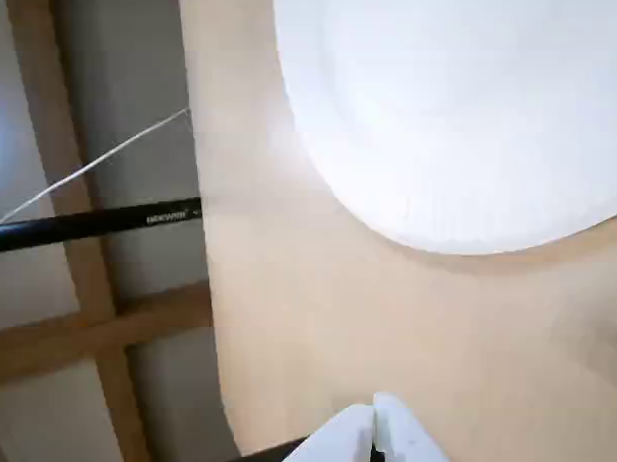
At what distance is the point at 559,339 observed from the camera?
0.353 ft

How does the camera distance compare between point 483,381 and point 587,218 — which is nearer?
point 587,218

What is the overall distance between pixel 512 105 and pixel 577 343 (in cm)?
7.0

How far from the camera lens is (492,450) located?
131 mm

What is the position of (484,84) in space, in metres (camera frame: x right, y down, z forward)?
(0.050, -0.041, 0.107)

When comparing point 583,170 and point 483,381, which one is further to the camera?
point 483,381

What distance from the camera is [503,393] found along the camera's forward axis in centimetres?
12.4

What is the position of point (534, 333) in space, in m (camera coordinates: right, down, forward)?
(0.070, 0.032, 0.112)

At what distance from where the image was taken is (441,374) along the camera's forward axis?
0.14 meters

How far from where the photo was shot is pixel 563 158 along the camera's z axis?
0.09 metres

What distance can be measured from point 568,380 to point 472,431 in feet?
0.15

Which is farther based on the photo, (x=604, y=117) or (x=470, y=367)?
(x=470, y=367)

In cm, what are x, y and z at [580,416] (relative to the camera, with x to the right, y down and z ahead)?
(8.1, 5.6, 10.6)

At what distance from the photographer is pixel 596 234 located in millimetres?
96

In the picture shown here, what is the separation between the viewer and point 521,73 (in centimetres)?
9.9

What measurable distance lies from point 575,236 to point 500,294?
28mm

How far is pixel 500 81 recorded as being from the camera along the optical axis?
10.4cm

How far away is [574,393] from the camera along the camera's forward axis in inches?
4.20
